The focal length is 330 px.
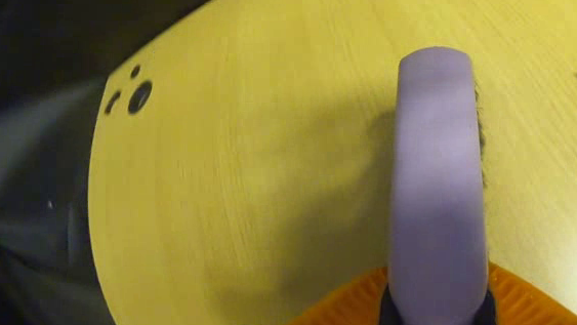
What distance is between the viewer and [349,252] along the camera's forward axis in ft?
0.654

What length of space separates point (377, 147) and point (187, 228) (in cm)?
19.2

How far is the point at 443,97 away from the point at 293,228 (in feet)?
0.483

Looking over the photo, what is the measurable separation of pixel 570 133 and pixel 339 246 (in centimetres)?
16.6

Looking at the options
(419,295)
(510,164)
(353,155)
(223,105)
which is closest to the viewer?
(419,295)

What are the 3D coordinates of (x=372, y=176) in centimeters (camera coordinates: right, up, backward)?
(5.3, -1.1, -20.6)

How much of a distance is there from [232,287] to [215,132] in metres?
0.151

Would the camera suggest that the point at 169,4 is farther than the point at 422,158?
Yes

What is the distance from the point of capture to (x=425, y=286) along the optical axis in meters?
0.099

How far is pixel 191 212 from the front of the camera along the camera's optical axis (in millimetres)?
290

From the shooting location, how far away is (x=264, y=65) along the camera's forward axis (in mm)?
300

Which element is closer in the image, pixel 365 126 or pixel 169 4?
pixel 365 126

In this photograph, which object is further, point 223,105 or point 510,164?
point 223,105

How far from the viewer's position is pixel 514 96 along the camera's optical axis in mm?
165

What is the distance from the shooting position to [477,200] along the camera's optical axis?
105mm

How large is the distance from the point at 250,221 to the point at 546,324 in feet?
0.682

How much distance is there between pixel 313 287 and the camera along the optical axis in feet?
0.678

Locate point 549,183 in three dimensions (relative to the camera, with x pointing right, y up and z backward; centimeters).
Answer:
(14.2, -1.9, -14.0)

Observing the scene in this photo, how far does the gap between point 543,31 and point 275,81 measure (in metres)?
0.226

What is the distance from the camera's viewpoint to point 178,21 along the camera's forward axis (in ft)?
1.472

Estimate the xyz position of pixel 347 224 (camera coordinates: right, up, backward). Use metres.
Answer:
(0.036, -0.045, -0.206)

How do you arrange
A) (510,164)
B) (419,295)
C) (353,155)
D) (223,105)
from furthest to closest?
(223,105) → (353,155) → (510,164) → (419,295)

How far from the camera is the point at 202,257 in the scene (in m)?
0.269
